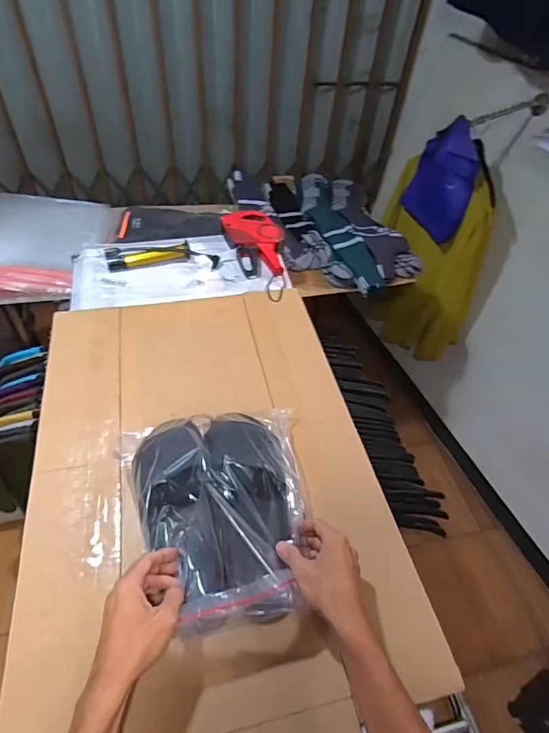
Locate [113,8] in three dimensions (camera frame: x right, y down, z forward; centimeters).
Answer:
(-58.1, -129.3, 158.6)

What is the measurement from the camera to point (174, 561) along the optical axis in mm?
542

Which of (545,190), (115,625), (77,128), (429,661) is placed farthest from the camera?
(77,128)

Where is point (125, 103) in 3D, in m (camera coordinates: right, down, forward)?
(-0.607, -1.071, 1.785)

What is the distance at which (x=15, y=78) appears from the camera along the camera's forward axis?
1645 millimetres

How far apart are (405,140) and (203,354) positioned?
161.8 cm

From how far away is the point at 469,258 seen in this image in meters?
1.411

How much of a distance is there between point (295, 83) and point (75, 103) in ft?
2.908

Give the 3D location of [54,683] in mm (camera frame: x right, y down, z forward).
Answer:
(-245, 352, 487)

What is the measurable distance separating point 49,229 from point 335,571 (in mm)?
1184

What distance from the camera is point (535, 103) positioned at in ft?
4.529

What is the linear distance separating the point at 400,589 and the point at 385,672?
0.478ft

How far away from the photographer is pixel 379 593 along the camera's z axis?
0.562m

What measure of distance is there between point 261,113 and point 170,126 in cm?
39.6

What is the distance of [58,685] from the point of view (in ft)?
1.599

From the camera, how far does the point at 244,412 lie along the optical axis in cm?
75.0

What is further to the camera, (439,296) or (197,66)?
(197,66)

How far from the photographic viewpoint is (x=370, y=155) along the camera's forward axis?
2110mm

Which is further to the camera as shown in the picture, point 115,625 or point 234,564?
point 234,564

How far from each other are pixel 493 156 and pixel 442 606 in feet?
5.107

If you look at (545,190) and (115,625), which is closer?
(115,625)

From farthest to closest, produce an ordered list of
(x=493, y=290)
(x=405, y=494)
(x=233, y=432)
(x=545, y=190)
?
1. (x=493, y=290)
2. (x=545, y=190)
3. (x=405, y=494)
4. (x=233, y=432)

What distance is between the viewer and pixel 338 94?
193.4cm
